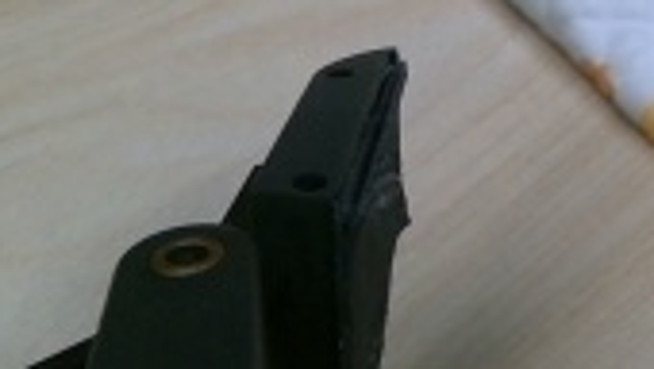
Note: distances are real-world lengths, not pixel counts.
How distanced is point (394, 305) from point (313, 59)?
4.8cm

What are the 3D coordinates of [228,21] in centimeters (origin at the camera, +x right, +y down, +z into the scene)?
(-1.8, -3.0, 15.8)

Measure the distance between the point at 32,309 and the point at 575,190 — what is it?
88 mm

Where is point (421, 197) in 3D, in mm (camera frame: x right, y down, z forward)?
(16, 2, 144)

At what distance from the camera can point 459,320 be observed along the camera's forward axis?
135mm

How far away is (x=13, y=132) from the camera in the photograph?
0.148m

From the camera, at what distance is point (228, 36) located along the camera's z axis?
0.157 metres

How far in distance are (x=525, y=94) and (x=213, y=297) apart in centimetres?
9.9

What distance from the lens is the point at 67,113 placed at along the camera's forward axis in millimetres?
150

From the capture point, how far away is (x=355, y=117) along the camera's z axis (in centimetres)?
8.7

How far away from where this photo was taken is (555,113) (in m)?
0.151

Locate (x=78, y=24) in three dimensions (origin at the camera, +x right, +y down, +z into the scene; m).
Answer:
(-0.043, -0.029, 0.157)

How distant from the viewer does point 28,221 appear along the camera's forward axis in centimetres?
14.2

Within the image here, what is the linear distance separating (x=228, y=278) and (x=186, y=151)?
0.262 feet

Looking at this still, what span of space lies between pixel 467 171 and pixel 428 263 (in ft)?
0.060

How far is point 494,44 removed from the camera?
157mm

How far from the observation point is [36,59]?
154 mm

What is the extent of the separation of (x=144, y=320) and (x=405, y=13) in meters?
0.106
